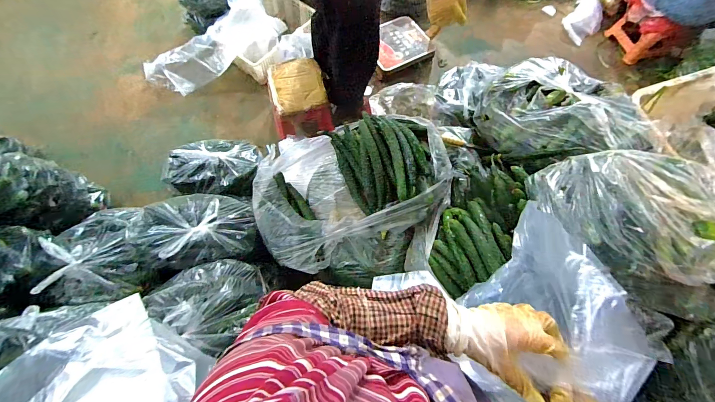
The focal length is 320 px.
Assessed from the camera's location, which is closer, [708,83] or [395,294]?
[395,294]

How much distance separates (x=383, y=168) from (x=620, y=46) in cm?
160.3

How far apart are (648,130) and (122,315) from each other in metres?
1.412

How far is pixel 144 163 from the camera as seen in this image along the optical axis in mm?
1453

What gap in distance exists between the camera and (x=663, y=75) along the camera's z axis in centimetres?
153.9

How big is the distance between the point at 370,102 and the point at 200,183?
2.859 ft

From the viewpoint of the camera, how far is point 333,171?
110.0 centimetres

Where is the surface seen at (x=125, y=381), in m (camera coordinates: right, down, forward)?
(-0.451, 0.351, 0.615)

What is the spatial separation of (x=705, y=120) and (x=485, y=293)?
1.184 m

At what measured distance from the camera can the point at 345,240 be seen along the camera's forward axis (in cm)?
101.2

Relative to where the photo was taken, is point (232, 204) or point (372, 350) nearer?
point (372, 350)

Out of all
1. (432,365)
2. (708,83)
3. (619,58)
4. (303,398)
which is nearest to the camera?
(303,398)

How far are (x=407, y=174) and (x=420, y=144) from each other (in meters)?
0.114

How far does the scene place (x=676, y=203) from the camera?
0.715 meters

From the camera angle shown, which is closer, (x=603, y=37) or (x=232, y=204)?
(x=232, y=204)

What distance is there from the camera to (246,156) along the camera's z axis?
1.229 m

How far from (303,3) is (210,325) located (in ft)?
5.304

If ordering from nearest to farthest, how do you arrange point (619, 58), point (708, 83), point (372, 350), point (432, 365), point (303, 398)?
point (303, 398), point (372, 350), point (432, 365), point (708, 83), point (619, 58)

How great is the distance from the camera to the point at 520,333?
0.348m

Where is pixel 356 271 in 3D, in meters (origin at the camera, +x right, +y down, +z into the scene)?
(-0.004, 0.220, 0.990)

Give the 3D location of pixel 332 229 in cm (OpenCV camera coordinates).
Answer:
(-8.0, 9.1, 98.9)

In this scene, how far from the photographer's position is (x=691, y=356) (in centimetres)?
73.6

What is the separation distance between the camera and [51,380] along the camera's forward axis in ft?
2.021
